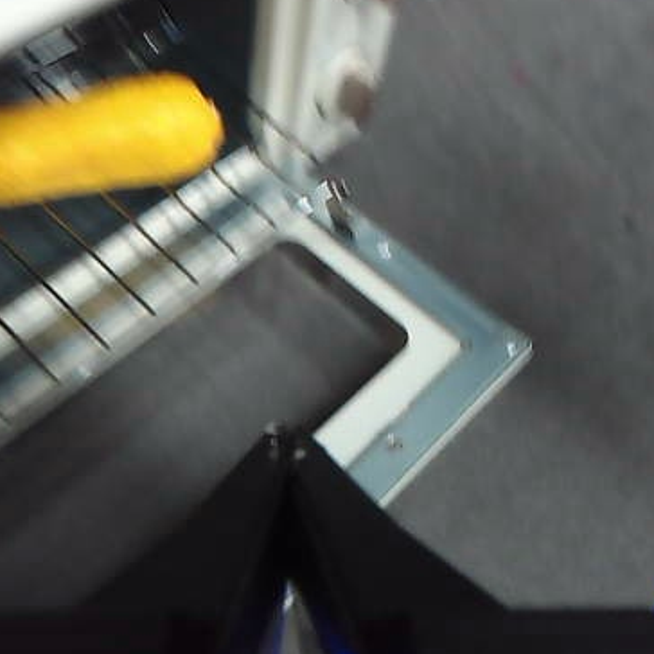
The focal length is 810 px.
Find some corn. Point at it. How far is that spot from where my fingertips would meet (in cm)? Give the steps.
Where the fingertips would meet: pixel (293, 486), depth: about 12.3 cm
Corn: pixel (139, 132), depth: about 33.5 cm
Forward = object depth - fingertip depth = 33.5 - 12.3 = 21.2 cm
Right of the fingertips: about -6.2 cm
Down from the fingertips: about -9.5 cm
Total distance = sqrt(forward^2 + right^2 + down^2) = sqrt(21.2^2 + (-6.2)^2 + (-9.5)^2) = 24.0 cm
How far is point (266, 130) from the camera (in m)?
0.40
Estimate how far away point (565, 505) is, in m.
0.38
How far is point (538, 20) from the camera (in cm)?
56.5
